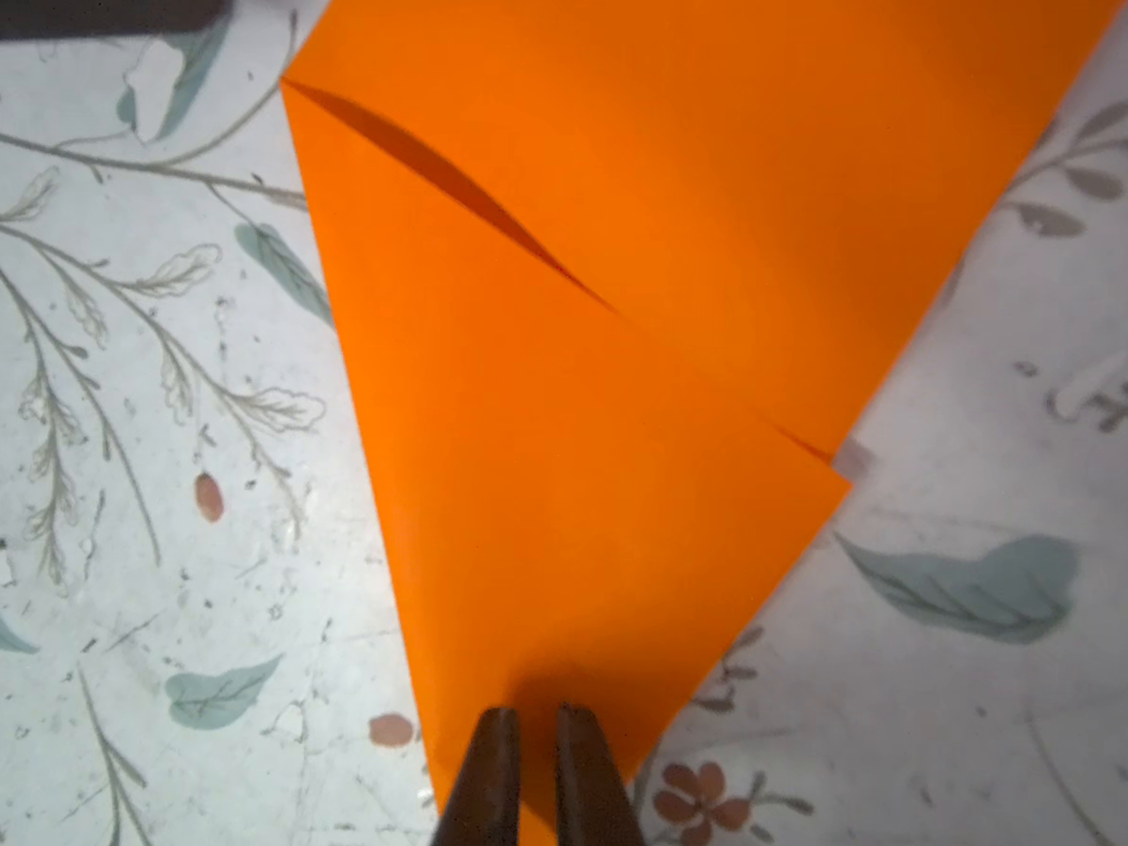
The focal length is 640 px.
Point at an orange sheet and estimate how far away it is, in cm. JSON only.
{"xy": [679, 78], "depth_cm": 8.7}
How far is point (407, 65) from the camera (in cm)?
9.8
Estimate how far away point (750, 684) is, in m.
0.091
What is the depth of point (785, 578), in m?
0.089
